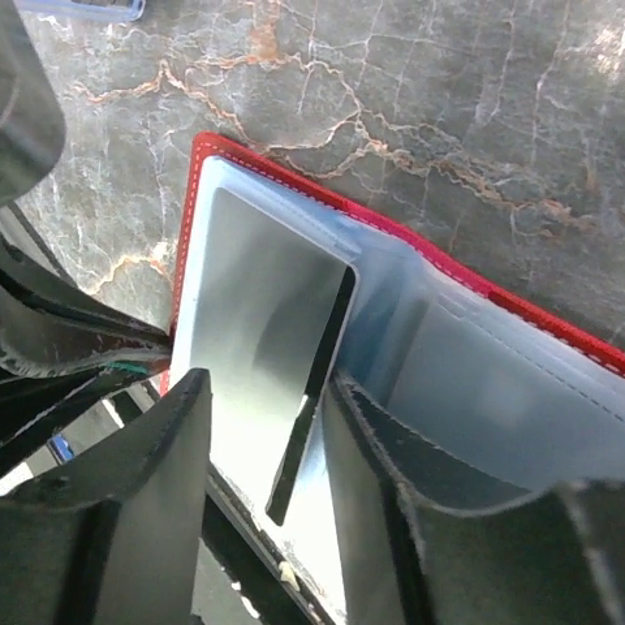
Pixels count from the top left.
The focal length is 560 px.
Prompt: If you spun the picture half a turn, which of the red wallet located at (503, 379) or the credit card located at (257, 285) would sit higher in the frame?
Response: The red wallet

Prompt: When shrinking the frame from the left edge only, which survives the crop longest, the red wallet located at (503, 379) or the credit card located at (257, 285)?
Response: The red wallet

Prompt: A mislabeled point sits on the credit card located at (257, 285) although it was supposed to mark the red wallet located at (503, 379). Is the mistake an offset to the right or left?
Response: Left

